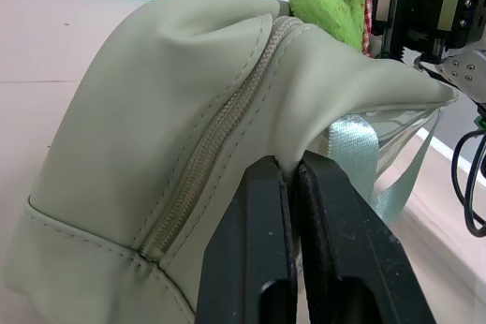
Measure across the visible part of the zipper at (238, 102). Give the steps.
Physical span ~ 9.0 cm
Opposite edges: (147, 258), (288, 17)
Apparent span = sqrt((288 - 147)**2 + (258 - 17)**2) = 279 px
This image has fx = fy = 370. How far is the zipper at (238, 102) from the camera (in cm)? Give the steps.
Distance from the camera = focal length * physical span / apparent span = 370 * 9.0 / 279 = 11.9 cm
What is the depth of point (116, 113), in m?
0.112
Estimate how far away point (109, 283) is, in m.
0.120
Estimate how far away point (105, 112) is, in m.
0.112
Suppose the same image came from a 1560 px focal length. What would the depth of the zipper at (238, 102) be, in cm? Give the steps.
Distance from the camera = focal length * physical span / apparent span = 1560 * 9.0 / 279 = 50.3 cm
